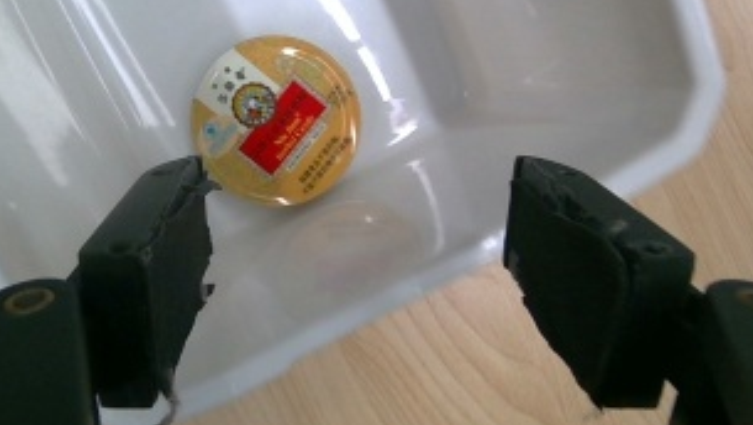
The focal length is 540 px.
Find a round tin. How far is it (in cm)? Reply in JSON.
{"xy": [275, 102], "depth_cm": 22.6}
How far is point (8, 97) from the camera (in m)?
0.231
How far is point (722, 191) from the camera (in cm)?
26.9
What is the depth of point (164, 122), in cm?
23.8
